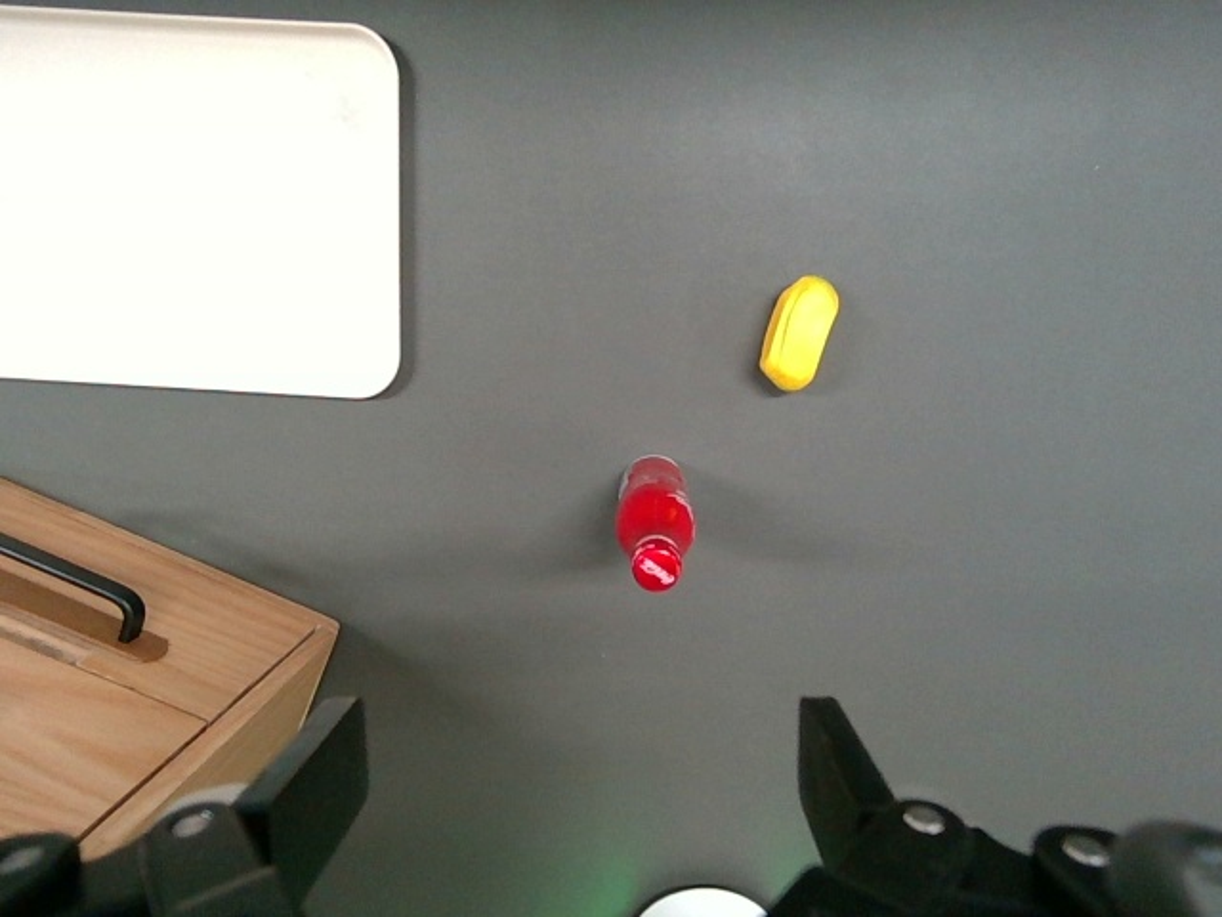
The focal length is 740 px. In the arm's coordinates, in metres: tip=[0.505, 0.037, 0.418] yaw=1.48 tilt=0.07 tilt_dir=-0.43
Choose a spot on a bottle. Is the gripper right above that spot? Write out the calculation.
Bottle: at (655, 520)
Spot straight below the gripper: (622, 421)
Gap right in the picture ≈ 0.023 m
Gap up in the picture ≈ -0.039 m
Picture right, in the arm's axes = (cos(yaw), sin(yaw)) = (cos(1.48), sin(1.48)) = (0.091, 0.996)
Picture up, in the arm's axes = (-sin(yaw), cos(yaw)) = (-0.996, 0.091)
Move = gap right * picture right + gap up * picture up = 0.023 * (0.091, 0.996) + (-0.039) * (-0.996, 0.091) = (0.041, 0.019) m
Target = tip + move = (0.505, 0.037) + (0.041, 0.019) = (0.546, 0.056) m
Distance to move = sqrt(0.041^2 + 0.019^2) = 0.045 m
Lined up (within 0.02 m)? 0.045 >= 0.02, so no
